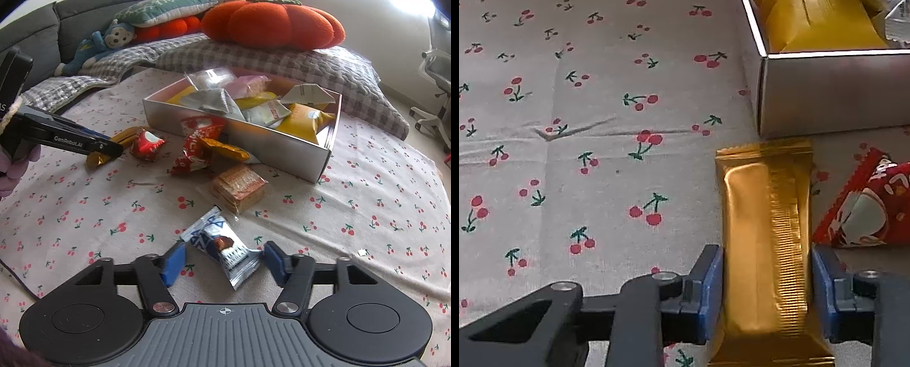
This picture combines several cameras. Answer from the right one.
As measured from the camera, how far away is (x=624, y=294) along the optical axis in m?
0.098

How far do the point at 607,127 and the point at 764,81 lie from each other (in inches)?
3.26

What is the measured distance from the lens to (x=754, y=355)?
127 millimetres

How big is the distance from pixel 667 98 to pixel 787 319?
137mm

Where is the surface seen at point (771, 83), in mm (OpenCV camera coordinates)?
(34, -39, 177)

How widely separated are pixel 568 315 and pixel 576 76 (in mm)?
180

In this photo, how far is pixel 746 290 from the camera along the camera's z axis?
0.134m

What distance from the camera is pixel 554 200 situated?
197 millimetres

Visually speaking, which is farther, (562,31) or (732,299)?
(562,31)

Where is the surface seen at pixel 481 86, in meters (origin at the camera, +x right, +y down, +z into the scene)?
(-0.121, -0.053, 0.247)

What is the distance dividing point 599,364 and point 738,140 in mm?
115

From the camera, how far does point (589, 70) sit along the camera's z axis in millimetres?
246

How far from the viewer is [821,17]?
0.195 meters

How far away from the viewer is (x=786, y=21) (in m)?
0.204

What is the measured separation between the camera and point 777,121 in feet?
0.641

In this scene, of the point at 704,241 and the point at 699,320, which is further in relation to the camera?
the point at 704,241

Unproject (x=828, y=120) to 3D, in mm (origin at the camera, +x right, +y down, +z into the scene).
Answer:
(63, -28, 195)

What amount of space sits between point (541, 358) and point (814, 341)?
0.080 m

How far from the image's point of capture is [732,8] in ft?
0.861

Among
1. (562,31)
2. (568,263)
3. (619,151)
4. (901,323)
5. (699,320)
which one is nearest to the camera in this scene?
(901,323)

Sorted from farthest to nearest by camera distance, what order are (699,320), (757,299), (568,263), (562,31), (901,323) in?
(562,31) → (568,263) → (757,299) → (699,320) → (901,323)

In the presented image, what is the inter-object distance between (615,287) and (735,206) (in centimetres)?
5.6

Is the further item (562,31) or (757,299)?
(562,31)
